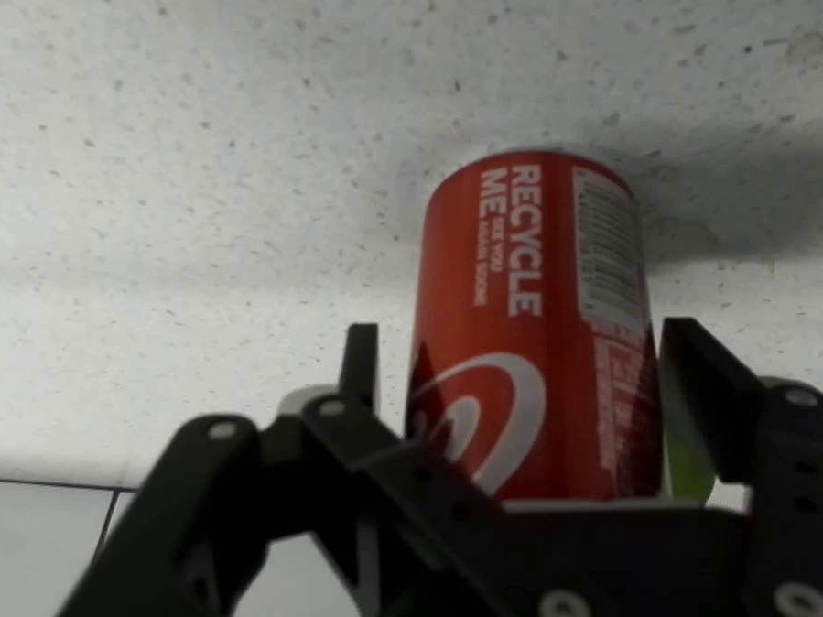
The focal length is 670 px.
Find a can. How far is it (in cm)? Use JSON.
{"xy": [528, 261], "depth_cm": 14.3}
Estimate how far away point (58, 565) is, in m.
0.492
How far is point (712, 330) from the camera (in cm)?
23.1
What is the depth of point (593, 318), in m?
0.137
